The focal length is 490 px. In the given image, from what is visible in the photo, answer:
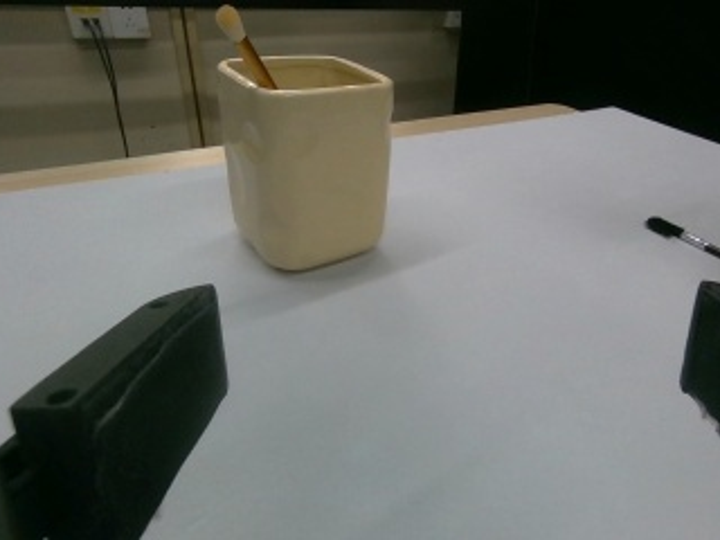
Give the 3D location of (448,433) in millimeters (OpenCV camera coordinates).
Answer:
(39, 71, 210)

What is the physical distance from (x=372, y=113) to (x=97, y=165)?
1.080 feet

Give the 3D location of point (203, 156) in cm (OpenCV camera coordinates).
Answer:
(-15.5, -11.4, 50.7)

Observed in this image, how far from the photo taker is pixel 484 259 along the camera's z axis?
1.071ft

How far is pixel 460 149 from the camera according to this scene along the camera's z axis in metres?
0.502

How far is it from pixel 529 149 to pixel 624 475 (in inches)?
15.46

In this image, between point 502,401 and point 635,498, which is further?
point 502,401

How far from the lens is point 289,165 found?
0.260 m

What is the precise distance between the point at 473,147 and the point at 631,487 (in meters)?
0.388

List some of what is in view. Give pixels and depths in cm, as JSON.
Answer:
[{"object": "light-tipped brush", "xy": [237, 39], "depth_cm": 23.0}, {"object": "cream square cup", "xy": [309, 158], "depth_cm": 26.2}]

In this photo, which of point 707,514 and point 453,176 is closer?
point 707,514

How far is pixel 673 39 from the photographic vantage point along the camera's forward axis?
106.2cm

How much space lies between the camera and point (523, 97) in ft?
5.044

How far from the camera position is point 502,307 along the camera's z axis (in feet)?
0.934

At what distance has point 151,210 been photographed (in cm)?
37.0

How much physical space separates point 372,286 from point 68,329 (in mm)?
161

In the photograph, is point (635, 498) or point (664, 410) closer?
point (635, 498)

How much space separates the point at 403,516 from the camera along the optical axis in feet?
0.590
